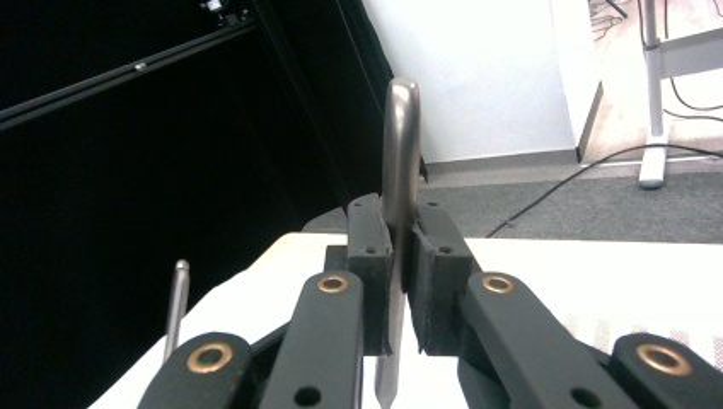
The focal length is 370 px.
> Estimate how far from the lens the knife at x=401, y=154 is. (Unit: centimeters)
Estimated at 9 cm.
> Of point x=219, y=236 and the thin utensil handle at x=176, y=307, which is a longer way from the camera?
That's point x=219, y=236.
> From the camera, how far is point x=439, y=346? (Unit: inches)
Around 3 in.
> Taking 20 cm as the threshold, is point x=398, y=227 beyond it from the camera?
No
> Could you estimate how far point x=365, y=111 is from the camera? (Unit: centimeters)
Roughly 147 cm.
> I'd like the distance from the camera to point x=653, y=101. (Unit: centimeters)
145 cm.
